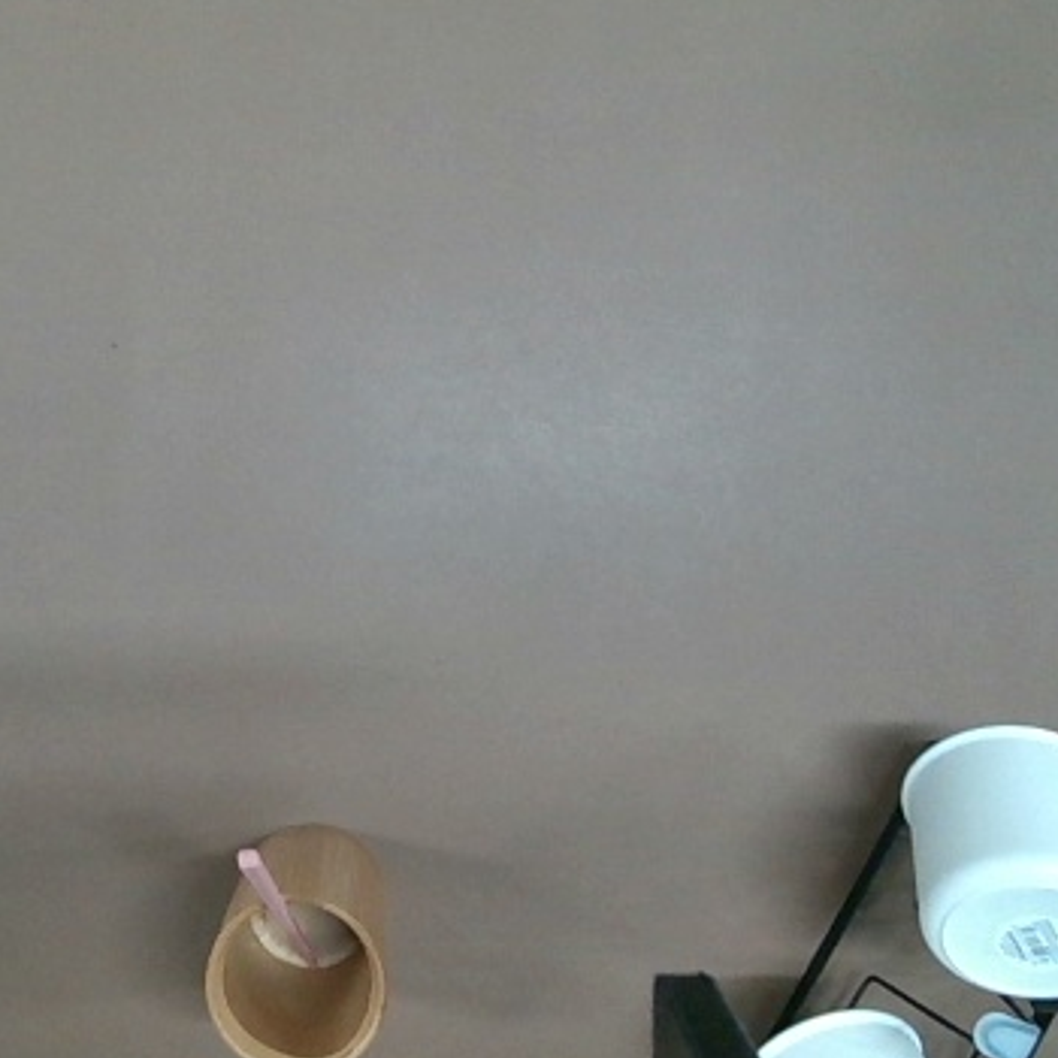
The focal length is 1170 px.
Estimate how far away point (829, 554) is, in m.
0.629
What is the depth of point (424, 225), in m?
0.616
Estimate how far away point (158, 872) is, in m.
0.632
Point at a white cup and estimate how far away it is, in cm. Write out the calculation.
Position in the image: (1026, 878)
Edge pixels: (1003, 727), (1044, 997)
Apparent size = sqrt((1044 - 1003)**2 + (997 - 727)**2) = 273 px
Physical size ~ 12.1 cm
Distance from the camera = focal length * physical size / apparent size = 1170 * 12.1 / 273 = 51.9 cm
